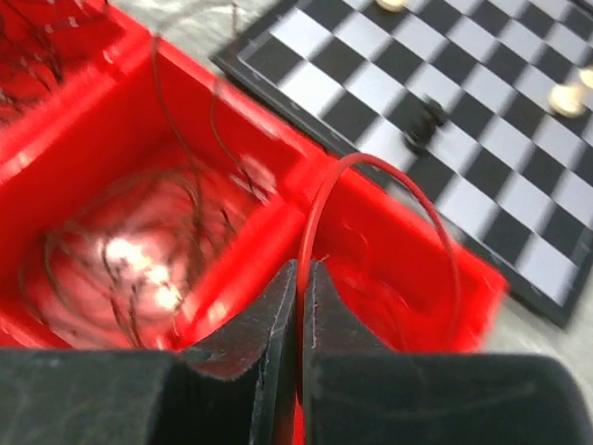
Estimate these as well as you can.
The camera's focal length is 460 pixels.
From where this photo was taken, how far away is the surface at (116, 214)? 11.6 inches.
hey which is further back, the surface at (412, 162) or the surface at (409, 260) The surface at (412, 162).
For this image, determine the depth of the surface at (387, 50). 14.1 inches.
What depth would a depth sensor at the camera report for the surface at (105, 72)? 9.5 inches.
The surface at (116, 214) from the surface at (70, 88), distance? 3.4 inches.
